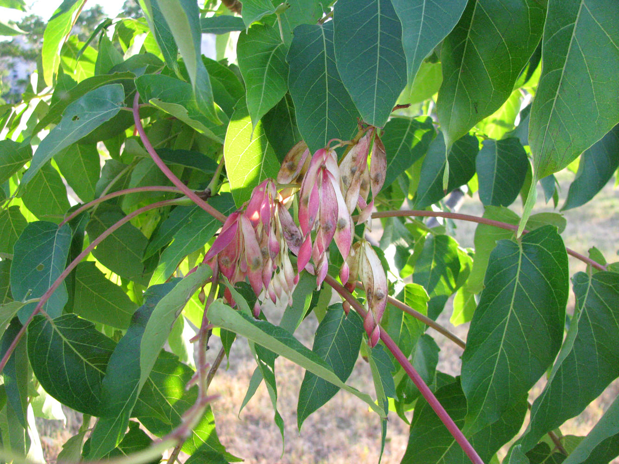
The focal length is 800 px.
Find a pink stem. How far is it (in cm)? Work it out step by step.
Location: (478, 221)
Edge pixels: (372, 213), (604, 265)
Size in pixels = √((604 - 372)² + (265 - 213)²) = 238 px
Real size ≈ 14.1 cm
Depth = focal length · real size / size in pixels = 800 · 14.1 / 238 = 47.4 cm
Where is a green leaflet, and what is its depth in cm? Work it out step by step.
Location: (514, 324)
Edge pixels: (480, 428), (547, 226)
Size in pixels = √((547 - 480)² + (428 - 226)²) = 213 px
Real size ≈ 12.2 cm
Depth = focal length · real size / size in pixels = 800 · 12.2 / 213 = 45.8 cm
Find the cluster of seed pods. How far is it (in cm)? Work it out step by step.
Location: (316, 228)
Edge pixels: (224, 296), (386, 163)
Size in pixels = √((386 - 224)² + (296 - 163)²) = 210 px
Real size ≈ 10.3 cm
Depth = focal length · real size / size in pixels = 800 · 10.3 / 210 = 39.2 cm
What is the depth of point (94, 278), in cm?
53.1
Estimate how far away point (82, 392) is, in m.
0.424
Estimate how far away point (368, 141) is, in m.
0.405
